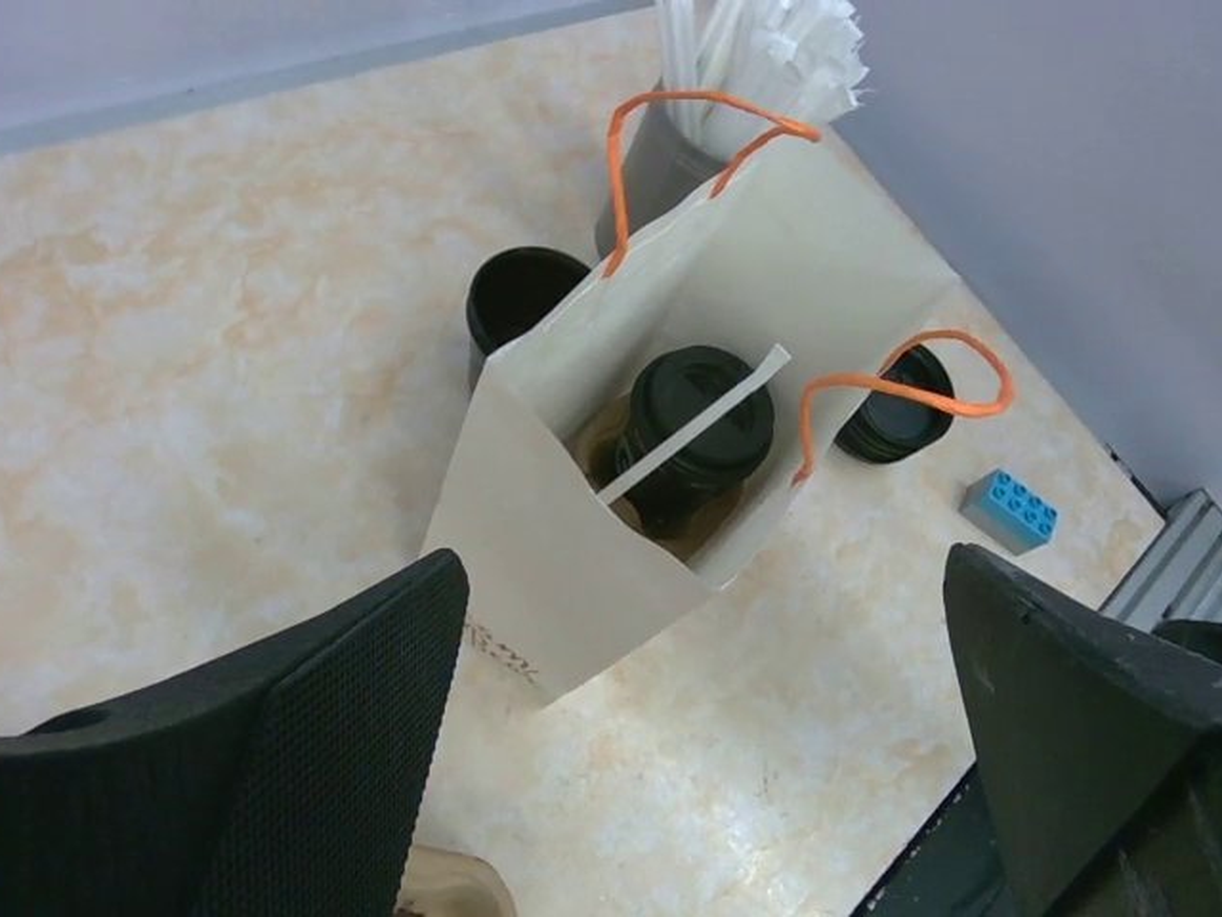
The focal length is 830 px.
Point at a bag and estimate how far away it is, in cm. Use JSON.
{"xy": [783, 262], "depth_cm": 44.0}
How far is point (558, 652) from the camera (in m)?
0.409
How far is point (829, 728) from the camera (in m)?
0.567
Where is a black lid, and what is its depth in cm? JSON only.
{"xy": [694, 373], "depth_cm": 49.6}
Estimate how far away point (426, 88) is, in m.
0.670
